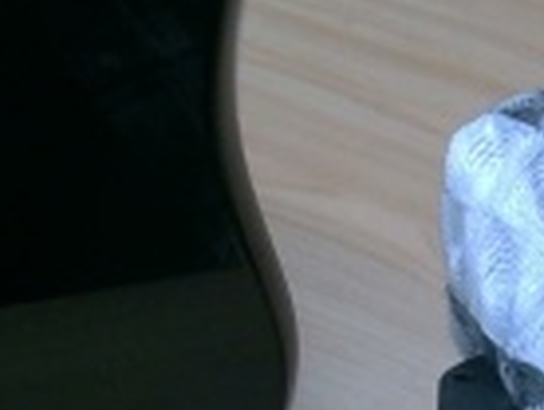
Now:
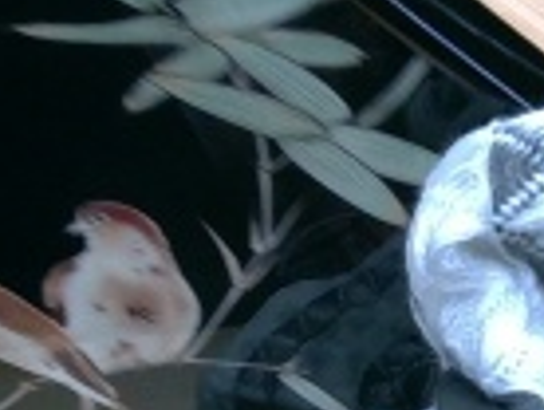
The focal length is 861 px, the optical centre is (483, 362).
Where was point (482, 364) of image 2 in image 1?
moved
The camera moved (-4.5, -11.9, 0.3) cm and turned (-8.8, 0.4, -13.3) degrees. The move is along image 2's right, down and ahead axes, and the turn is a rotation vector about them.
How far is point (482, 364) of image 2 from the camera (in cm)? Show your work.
In image 1: it moved, so can't triangulate
Depth by eye ≈ 8.7 cm
